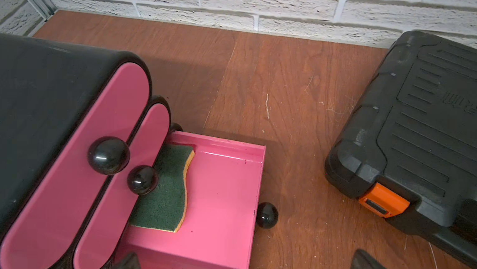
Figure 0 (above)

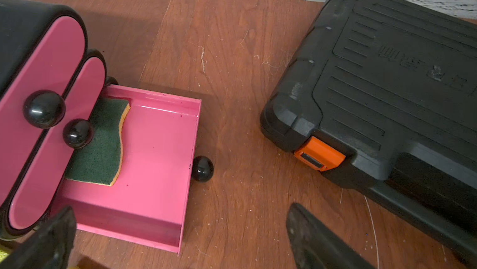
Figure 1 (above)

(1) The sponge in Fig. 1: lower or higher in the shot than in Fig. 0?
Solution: higher
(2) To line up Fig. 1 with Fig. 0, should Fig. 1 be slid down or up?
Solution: down
